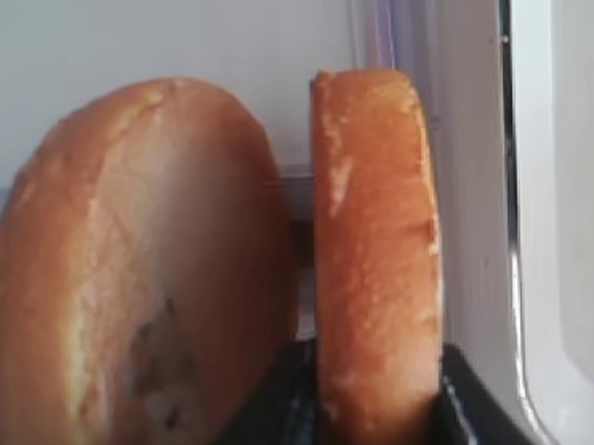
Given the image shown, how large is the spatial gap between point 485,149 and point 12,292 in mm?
109

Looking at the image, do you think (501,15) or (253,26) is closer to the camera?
(501,15)

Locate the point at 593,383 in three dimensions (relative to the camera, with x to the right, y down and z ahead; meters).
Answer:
(0.073, 0.040, 0.191)

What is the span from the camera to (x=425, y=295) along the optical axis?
95mm

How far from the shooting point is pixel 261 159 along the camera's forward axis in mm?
171

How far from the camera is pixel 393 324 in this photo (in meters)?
0.094

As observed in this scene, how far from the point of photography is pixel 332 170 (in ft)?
0.326

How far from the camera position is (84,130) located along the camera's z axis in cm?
12.3

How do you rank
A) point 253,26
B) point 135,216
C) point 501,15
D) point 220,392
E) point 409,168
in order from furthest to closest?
1. point 253,26
2. point 501,15
3. point 220,392
4. point 135,216
5. point 409,168

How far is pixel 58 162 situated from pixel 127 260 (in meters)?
0.017

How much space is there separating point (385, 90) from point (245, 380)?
7.2 centimetres

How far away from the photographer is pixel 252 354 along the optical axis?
0.157 metres

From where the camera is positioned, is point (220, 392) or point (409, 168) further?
point (220, 392)

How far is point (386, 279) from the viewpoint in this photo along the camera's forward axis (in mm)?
95

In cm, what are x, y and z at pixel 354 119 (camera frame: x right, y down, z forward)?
(0.7, -1.3, 10.2)

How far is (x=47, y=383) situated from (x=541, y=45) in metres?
0.121

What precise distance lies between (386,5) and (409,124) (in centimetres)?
8.2

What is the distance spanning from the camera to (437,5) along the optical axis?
0.562 ft

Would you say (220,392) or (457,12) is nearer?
(220,392)

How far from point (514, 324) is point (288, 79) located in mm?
80

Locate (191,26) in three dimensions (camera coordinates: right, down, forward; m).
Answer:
(-0.025, -0.047, 0.190)

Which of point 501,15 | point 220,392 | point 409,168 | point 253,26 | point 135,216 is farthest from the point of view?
point 253,26

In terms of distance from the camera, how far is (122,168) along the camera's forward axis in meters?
0.120
